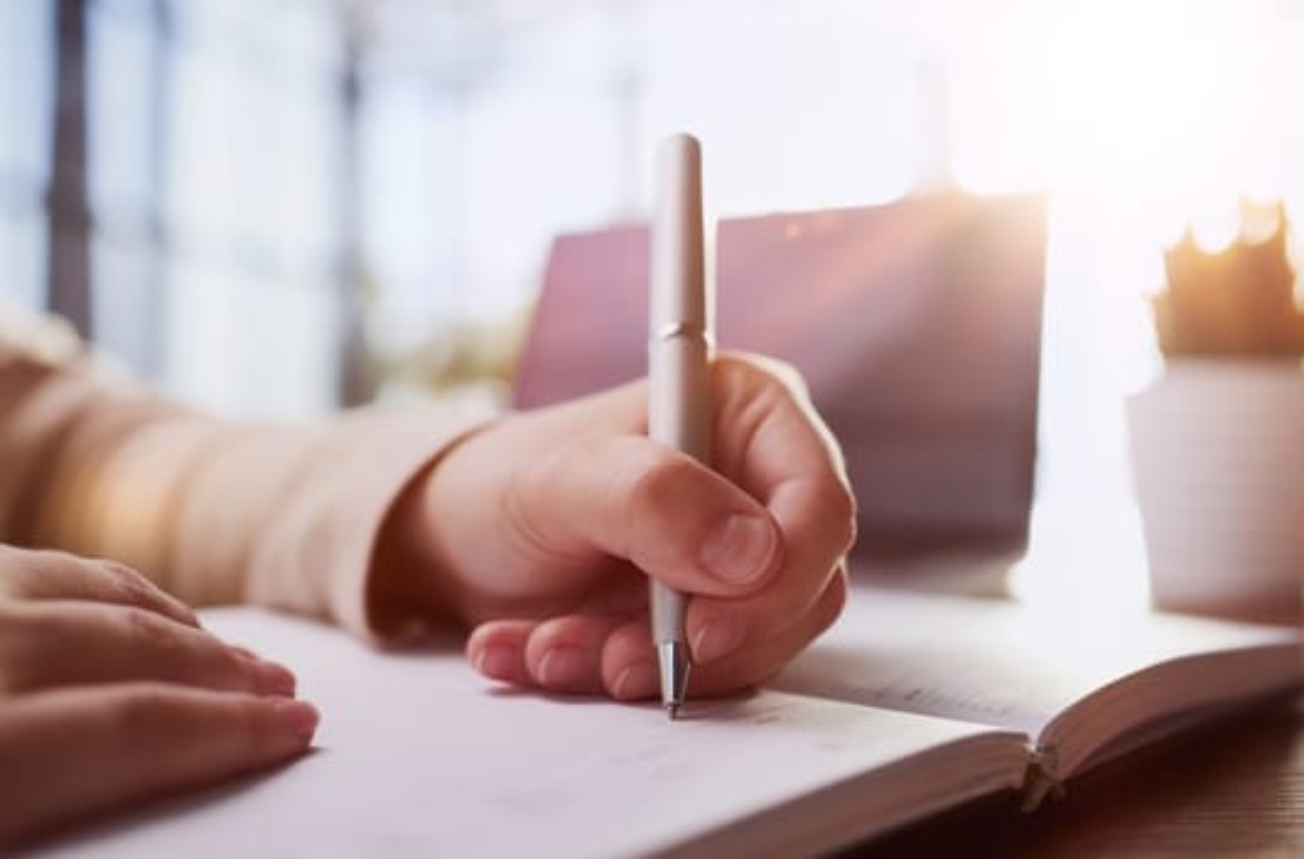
The object referred to as the plant pot located at <1224, 487> is roughly 8.4 centimetres long.
End to end, the silver pen located at <679, 366> spans about 14.0 centimetres.
From where the picture was taken, the silver pen located at <679, 366> is about 45.6 centimetres away.
